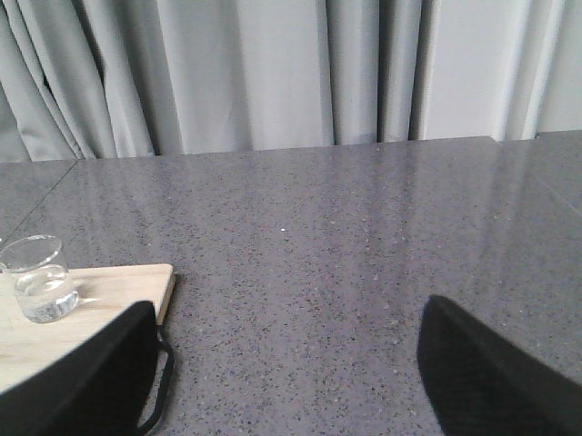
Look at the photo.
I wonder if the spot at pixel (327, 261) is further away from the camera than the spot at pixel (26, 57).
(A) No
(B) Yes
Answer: (A) No
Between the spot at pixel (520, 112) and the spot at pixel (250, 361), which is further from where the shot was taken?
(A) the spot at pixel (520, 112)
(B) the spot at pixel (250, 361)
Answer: (A) the spot at pixel (520, 112)
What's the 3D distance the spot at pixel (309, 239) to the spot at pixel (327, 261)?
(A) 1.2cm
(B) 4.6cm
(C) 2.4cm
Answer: (B) 4.6cm
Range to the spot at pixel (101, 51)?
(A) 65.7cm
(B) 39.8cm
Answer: (A) 65.7cm
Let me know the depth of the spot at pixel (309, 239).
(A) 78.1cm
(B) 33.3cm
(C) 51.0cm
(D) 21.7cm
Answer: (C) 51.0cm
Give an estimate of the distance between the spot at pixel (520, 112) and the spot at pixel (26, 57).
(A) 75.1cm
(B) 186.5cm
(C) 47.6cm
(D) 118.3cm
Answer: (A) 75.1cm
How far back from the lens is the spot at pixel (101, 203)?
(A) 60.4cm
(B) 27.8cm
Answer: (A) 60.4cm
